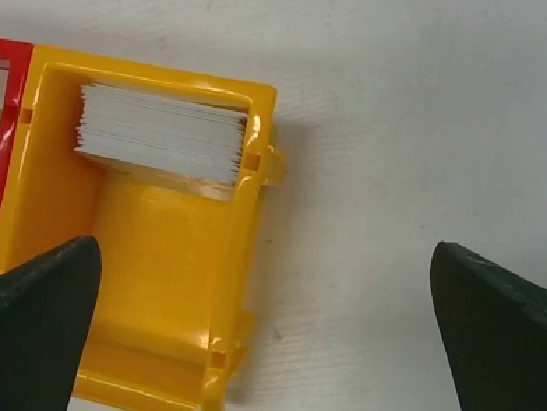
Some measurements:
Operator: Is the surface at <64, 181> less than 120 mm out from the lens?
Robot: No
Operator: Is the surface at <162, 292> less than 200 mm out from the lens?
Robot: No
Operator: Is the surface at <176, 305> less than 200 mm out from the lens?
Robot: No
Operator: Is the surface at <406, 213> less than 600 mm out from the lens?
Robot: Yes
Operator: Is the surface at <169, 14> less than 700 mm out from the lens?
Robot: Yes
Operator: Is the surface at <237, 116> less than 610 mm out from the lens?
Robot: Yes
